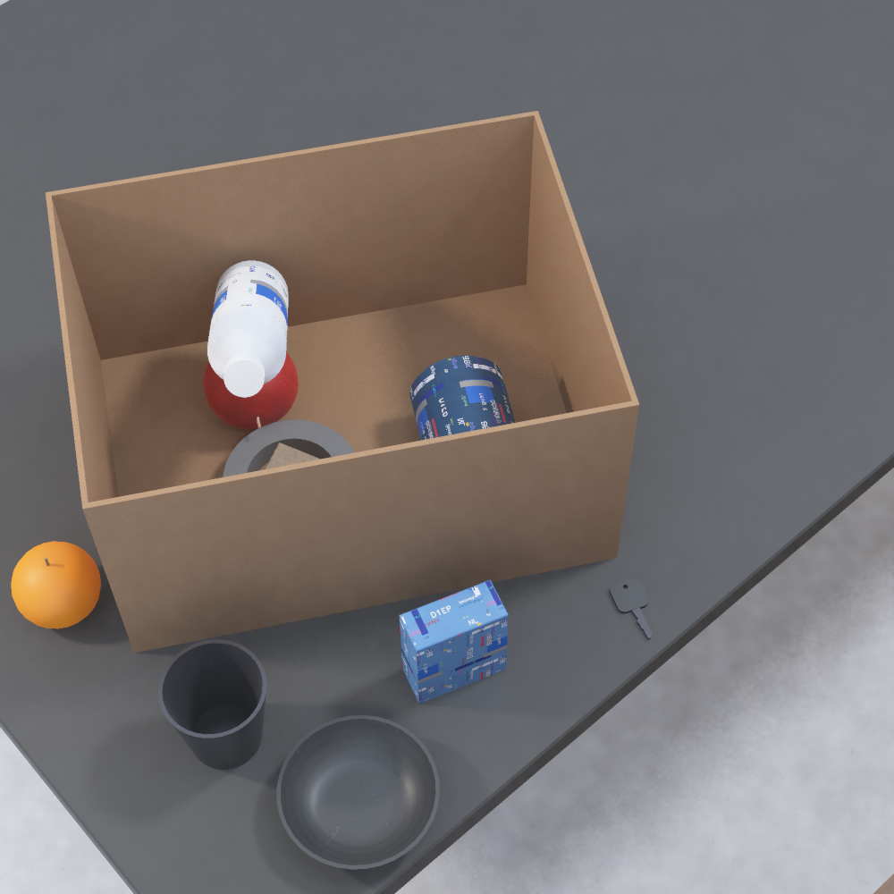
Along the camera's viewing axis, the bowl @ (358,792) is 129 centimetres out.
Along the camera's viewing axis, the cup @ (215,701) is 132 centimetres out.
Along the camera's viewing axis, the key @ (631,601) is 138 centimetres out.
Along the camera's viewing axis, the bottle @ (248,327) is 130 centimetres out.
